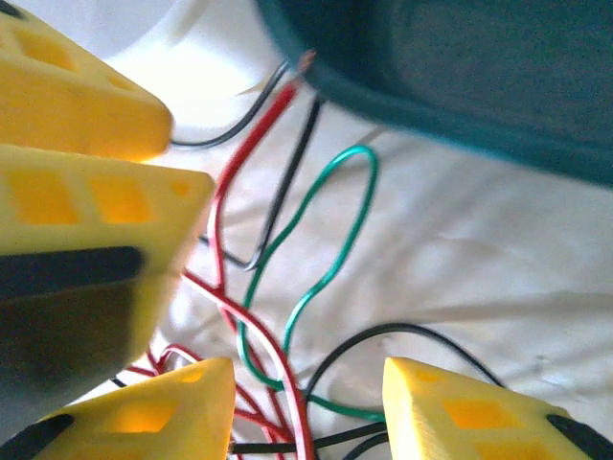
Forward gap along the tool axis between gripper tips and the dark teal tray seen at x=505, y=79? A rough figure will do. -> Looks like 6 cm.
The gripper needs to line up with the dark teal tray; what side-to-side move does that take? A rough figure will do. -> Should be 6 cm right.
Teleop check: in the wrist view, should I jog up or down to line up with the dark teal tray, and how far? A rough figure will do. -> 7 cm up in the wrist view.
